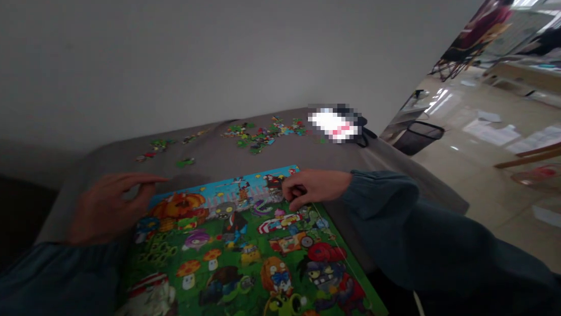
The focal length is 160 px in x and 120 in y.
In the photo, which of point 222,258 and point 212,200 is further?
point 212,200

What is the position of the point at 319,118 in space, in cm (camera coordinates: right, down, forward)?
(11.5, -15.3, 46.0)

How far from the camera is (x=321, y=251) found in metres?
0.239

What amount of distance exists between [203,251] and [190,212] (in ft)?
0.278

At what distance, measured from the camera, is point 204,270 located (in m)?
0.231

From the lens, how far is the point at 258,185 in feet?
1.087

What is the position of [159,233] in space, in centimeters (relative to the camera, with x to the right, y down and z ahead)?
(-18.9, 15.7, 27.2)

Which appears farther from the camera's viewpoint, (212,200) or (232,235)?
(212,200)

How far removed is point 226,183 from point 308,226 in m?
0.187

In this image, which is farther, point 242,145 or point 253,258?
point 242,145

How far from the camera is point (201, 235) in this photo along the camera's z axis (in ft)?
0.868

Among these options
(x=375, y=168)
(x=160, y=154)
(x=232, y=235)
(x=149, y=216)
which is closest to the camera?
(x=232, y=235)

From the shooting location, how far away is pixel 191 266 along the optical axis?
0.235 meters

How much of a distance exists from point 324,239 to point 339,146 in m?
0.271

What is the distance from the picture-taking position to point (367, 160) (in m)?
0.376

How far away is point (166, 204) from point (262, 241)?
194 millimetres

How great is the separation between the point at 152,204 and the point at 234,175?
0.149 meters

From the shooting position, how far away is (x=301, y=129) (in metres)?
0.459

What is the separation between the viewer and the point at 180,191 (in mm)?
327

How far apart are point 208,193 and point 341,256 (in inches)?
10.34

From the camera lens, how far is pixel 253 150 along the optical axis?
40.2cm

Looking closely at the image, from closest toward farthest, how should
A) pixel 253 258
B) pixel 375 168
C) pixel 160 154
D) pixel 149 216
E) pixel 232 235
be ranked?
pixel 253 258, pixel 232 235, pixel 149 216, pixel 375 168, pixel 160 154

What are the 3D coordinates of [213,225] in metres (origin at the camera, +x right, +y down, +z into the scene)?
(-0.109, 0.146, 0.277)
